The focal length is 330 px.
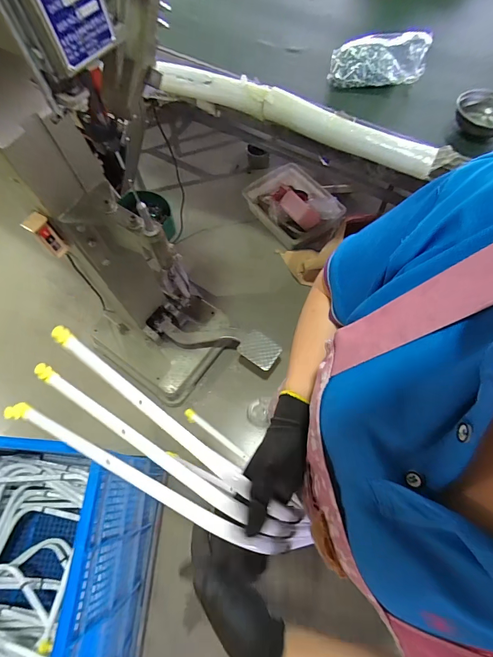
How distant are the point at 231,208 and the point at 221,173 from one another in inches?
11.83

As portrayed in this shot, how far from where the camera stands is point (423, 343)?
21.9 centimetres

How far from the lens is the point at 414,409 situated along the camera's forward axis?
0.21 metres

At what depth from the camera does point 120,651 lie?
93.7cm

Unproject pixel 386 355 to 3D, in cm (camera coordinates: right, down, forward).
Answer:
(9.9, 1.9, 23.6)

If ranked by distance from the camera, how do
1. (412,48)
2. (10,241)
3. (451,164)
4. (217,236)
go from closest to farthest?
(451,164), (412,48), (217,236), (10,241)

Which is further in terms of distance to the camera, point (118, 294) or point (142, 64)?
point (118, 294)

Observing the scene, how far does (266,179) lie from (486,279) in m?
2.11

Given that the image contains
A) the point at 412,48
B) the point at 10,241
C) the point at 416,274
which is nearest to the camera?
the point at 416,274

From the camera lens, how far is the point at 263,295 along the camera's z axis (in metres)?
1.79

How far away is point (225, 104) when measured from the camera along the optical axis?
3.533ft

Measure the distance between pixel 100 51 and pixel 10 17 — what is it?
83mm

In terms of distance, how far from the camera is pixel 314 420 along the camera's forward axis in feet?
0.91

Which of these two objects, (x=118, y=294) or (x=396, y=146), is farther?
(x=118, y=294)

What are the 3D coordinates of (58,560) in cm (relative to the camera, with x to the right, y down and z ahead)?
(-65.4, 80.7, 116.5)

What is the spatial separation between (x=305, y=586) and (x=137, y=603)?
60.7 centimetres

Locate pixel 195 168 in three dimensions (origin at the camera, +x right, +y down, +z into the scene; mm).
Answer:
(-369, -1162, 2431)

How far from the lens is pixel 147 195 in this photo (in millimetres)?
842

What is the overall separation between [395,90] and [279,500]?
1.19 metres

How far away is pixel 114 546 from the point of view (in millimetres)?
892

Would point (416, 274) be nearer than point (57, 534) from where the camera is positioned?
Yes

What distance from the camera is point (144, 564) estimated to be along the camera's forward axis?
44.48 inches

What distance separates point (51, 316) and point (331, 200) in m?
1.66
